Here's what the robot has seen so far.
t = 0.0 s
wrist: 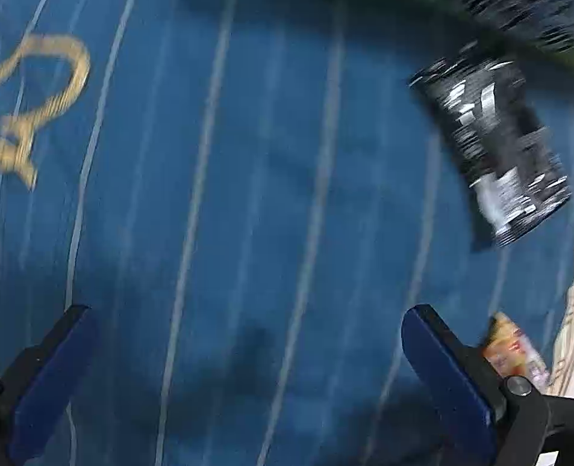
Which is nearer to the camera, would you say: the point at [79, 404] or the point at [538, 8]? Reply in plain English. That would be the point at [538, 8].
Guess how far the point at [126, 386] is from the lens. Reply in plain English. I'd say 18.8 centimeters.
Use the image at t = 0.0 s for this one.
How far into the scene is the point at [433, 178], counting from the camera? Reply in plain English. Estimated at 20.4 centimeters.
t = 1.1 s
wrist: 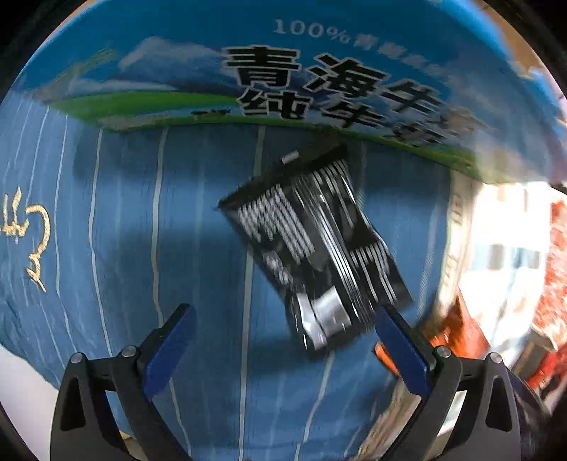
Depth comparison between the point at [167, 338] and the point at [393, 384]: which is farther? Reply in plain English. The point at [393, 384] is the farther one.
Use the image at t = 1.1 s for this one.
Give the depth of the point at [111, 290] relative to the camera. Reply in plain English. Approximately 11.5 centimeters.
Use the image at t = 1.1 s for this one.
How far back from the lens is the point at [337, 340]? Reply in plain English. The depth is 13.3 centimeters.
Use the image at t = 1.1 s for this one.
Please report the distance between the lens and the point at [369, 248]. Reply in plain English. 12.6 centimeters, roughly.
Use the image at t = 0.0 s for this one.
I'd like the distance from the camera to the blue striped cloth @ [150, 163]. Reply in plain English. It's roughly 18.6 centimeters from the lens.
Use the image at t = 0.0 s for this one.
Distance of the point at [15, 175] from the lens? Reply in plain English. About 17.5 centimeters from the camera.
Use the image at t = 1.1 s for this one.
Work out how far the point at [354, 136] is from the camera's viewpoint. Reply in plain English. Close to 11.6 centimeters.
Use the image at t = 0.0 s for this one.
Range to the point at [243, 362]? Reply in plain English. Depth: 19.6 centimeters.
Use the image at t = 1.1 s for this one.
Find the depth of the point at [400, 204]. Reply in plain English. About 12.4 centimeters.
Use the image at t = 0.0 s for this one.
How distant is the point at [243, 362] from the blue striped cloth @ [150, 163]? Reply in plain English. Looks like 12.0 centimeters.
